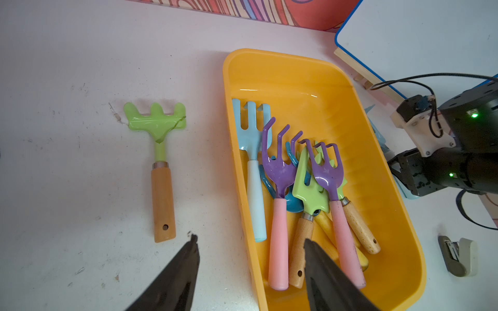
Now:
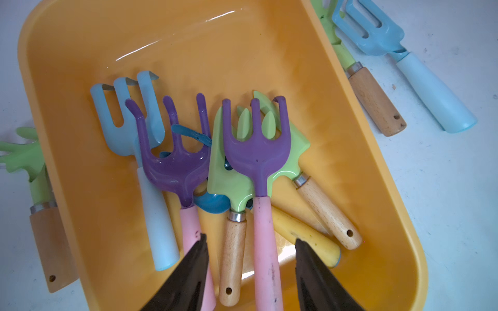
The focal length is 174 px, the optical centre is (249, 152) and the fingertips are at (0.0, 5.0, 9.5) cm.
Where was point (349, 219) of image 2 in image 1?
[370, 234]
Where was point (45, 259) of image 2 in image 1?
[162, 208]
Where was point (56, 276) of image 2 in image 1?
[168, 226]
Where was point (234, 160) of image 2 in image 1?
[317, 175]
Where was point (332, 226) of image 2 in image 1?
[364, 235]
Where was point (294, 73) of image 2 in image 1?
[339, 138]
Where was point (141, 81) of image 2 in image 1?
[265, 109]
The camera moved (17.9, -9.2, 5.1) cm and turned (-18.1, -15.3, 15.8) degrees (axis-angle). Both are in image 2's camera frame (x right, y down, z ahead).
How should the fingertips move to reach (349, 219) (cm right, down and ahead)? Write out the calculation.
Same point in image 1: (370, 234)
Lens distortion: small
With the camera's turn undone = (370, 234) rotated by (18.1, 15.3, -15.8) degrees = (458, 139)
Disparity in x = 458 - 349 = 109 px
Pixels from centre = 458 - 249 = 209 px
Depth = (focal length * move right - pixels from centre * move ahead) / disparity = (174 * 17.9 - 209 * 5.1) / 109 = (3114.6 - 1065.9) / 109 = 2048.7 / 109 = 18.8 cm
Right of the camera ≈ 10.8 cm
Down from the camera ≈ 6.7 cm
From the fingertips = (right, down, depth) - fingertips = (10.8, 6.7, 18.8) - (0.0, 5.0, 9.5) = (10.8, 1.7, 9.3) cm
Would closing now pinch that exact spot? no
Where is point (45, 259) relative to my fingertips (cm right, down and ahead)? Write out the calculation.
Same point in image 1: (162, 208)
Lens distortion: small
With the camera's turn undone = (162, 208) rotated by (18.1, 15.3, -15.8) degrees = (226, 162)
Disparity in x = 226 - 45 = 181 px
Pixels from centre = 226 - 249 = -23 px
Depth = (focal length * move right - pixels from centre * move ahead) / disparity = (174 * 17.9 - (-23) * 5.1) / 181 = (3114.6 - (-117.3)) / 181 = 3231.9 / 181 = 17.9 cm
Right of the camera ≈ -21.0 cm
Down from the camera ≈ 10.3 cm
From the fingertips = (right, down, depth) - fingertips = (-21.0, 10.3, 17.9) - (0.0, 5.0, 9.5) = (-21.0, 5.3, 8.4) cm
Would closing now pinch that exact spot? no
